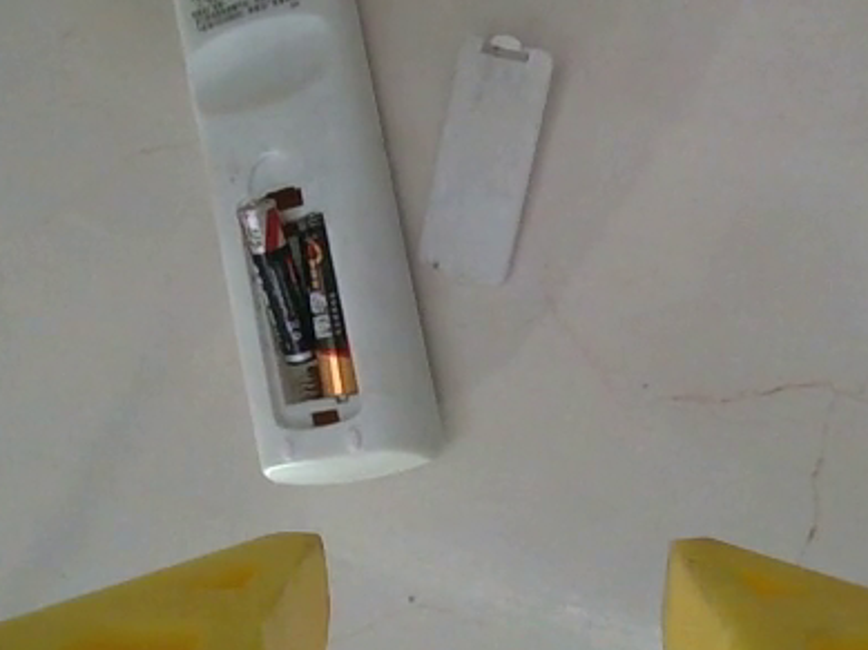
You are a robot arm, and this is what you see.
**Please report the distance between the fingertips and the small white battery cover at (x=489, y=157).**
Distance from the fingertips to the small white battery cover: 13.8 cm.

